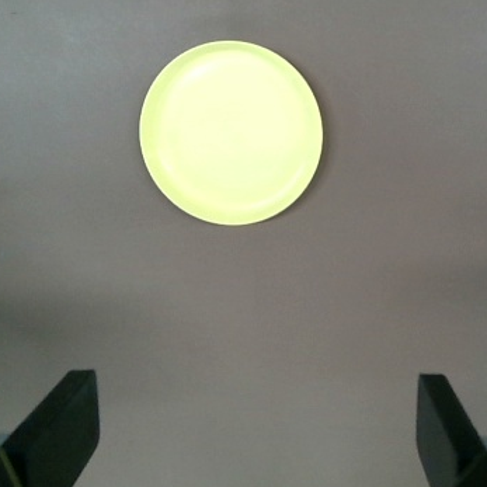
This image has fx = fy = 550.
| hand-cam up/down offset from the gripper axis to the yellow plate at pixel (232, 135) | up: 70mm |
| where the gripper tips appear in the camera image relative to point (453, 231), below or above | below |
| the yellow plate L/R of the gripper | left |
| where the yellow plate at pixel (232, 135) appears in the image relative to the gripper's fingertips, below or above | above |
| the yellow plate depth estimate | 562mm |
